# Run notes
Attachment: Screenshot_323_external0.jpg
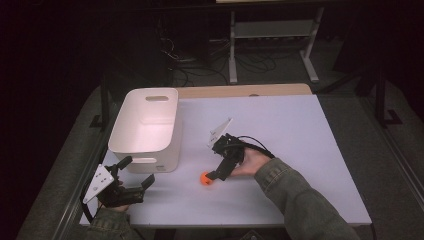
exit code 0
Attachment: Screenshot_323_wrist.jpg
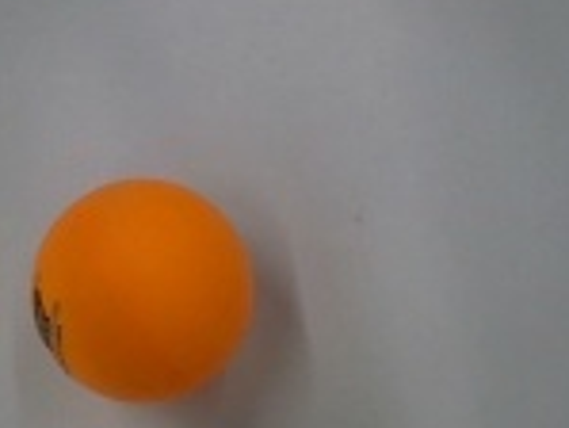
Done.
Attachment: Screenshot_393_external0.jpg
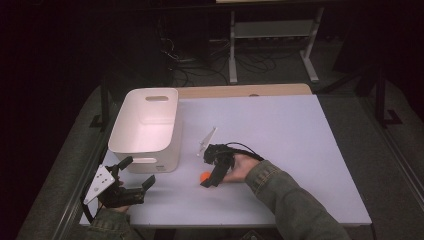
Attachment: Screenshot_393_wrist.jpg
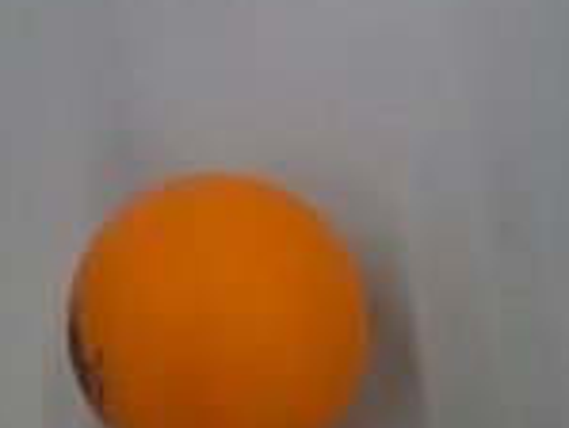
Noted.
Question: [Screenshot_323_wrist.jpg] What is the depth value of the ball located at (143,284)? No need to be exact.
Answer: 137 mm

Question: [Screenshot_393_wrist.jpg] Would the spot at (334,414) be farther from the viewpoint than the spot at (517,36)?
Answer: no

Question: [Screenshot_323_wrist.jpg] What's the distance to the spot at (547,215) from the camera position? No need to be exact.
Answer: 178 mm

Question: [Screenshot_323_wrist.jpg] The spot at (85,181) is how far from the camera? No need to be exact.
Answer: 179 mm

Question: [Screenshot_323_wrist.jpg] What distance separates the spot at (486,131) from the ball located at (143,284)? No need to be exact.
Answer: 86 mm

